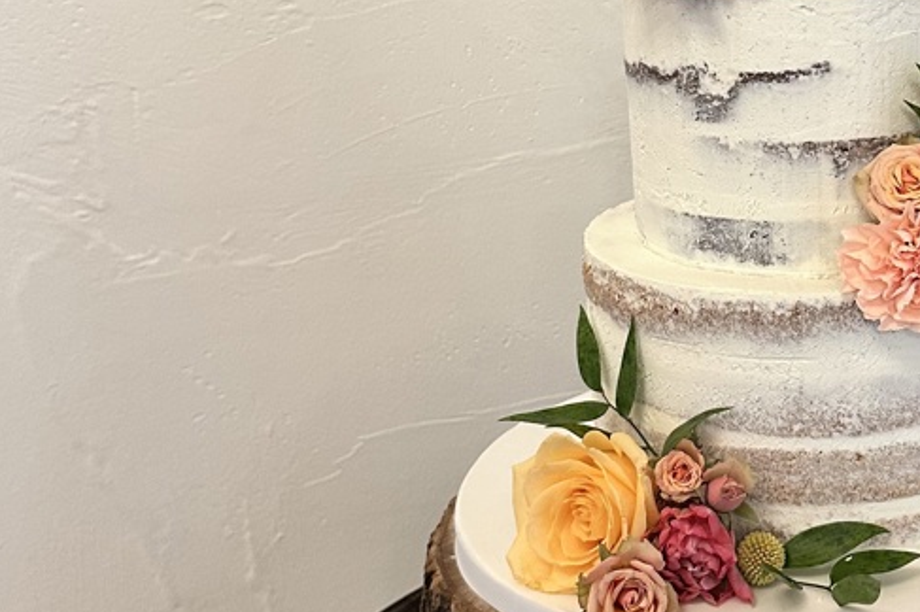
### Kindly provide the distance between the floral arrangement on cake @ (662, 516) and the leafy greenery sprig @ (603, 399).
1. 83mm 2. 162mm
1

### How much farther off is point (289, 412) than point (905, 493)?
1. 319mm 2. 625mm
1

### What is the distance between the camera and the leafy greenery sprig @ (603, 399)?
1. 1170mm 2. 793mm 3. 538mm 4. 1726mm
1

